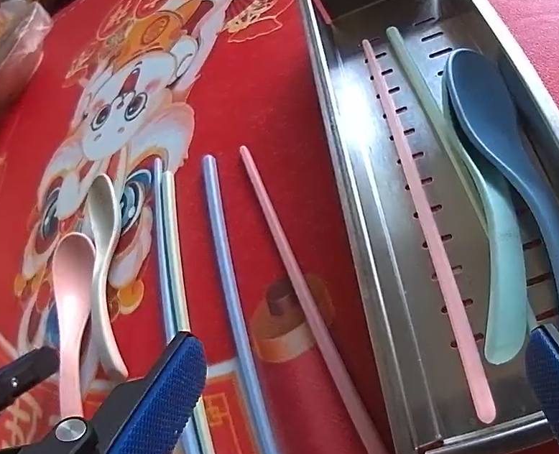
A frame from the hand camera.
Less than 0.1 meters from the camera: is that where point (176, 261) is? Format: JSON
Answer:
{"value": false}
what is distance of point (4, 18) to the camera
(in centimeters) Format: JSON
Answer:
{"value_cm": 72.4}
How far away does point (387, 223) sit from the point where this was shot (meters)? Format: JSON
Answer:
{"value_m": 0.205}
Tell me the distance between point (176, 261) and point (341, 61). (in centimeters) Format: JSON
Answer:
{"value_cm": 15.8}
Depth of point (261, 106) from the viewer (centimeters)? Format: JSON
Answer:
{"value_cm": 28.4}
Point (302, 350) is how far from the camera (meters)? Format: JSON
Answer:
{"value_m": 0.205}
